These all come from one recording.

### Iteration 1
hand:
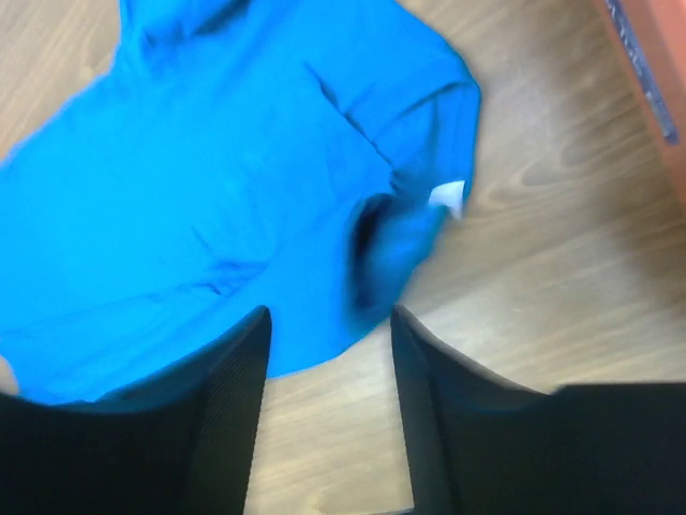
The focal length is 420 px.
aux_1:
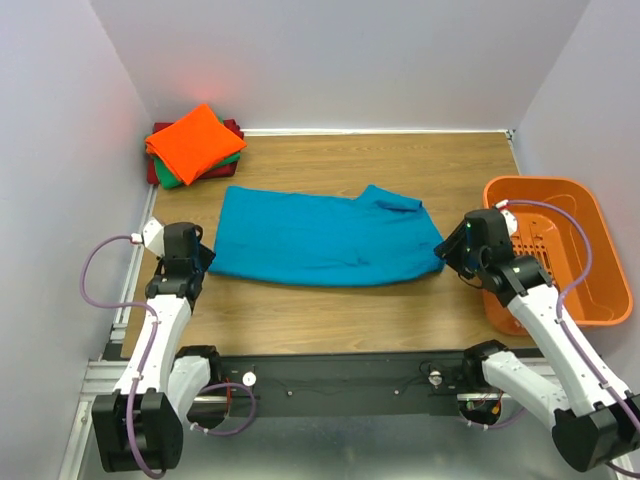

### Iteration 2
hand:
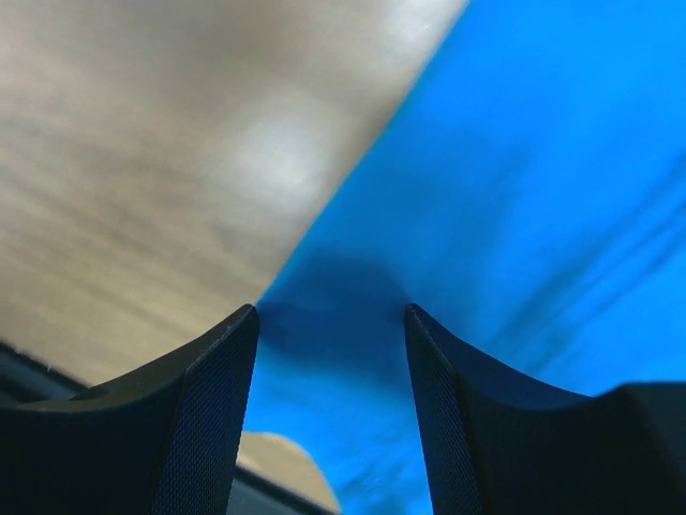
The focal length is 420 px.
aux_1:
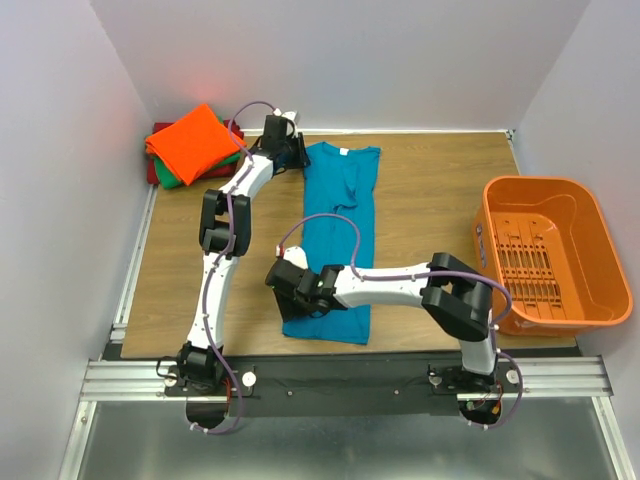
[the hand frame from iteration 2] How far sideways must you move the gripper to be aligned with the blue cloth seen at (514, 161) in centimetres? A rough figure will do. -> 6 cm to the right
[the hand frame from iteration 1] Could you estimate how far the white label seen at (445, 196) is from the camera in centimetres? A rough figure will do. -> 26 cm
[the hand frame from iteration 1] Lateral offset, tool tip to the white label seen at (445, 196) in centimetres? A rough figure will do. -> 7 cm to the right
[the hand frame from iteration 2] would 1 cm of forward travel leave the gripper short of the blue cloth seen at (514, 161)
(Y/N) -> Y
